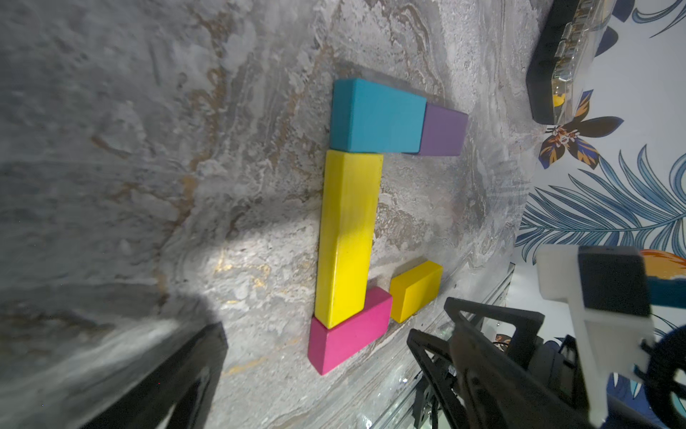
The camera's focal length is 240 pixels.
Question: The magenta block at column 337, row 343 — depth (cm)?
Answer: The magenta block at column 337, row 343 sits 13.8 cm from the camera.

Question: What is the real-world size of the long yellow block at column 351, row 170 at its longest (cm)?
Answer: Based on the photo, the length of the long yellow block at column 351, row 170 is estimated at 8.8 cm.

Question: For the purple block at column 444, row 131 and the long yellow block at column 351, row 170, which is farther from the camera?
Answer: From the camera's viewpoint, the farther of the purple block at column 444, row 131 and the long yellow block at column 351, row 170 is the purple block.

